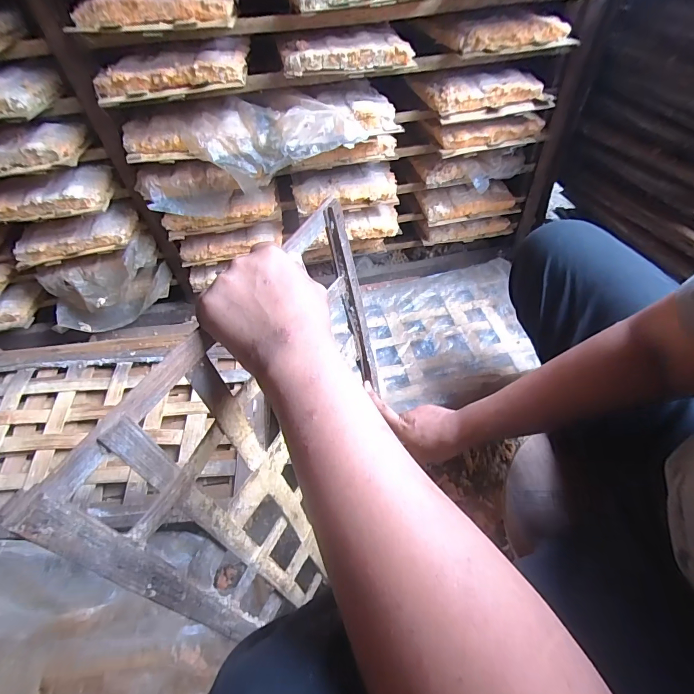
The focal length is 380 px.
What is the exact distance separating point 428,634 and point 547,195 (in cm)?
111.3

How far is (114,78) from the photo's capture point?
1.881ft

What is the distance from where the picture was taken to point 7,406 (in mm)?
703

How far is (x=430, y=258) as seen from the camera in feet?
3.46

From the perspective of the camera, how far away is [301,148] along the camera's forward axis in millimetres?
638

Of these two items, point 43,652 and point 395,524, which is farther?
point 43,652

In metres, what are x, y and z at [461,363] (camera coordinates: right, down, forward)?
(0.229, 0.034, 0.754)

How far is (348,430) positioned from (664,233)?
86.0cm

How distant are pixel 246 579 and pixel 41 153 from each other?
2.357 feet

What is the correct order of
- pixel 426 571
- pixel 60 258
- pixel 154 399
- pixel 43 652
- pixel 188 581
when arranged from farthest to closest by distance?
pixel 60 258, pixel 43 652, pixel 188 581, pixel 154 399, pixel 426 571

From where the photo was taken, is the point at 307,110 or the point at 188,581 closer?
the point at 188,581

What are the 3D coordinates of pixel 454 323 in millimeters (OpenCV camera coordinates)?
(234, -52, 820)

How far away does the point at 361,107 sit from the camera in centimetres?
68.3

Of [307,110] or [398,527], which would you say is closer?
[398,527]

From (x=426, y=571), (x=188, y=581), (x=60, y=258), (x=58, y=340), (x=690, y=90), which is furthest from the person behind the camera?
(x=58, y=340)

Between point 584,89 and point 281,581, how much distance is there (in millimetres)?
1024

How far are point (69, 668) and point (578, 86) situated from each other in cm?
124.1

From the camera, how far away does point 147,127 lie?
26.57 inches

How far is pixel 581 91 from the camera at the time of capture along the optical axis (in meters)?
0.77

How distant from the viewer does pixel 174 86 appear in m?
0.59

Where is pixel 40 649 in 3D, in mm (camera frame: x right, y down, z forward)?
(-351, 346, 430)

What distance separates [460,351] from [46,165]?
803 millimetres

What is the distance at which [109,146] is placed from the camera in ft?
2.25
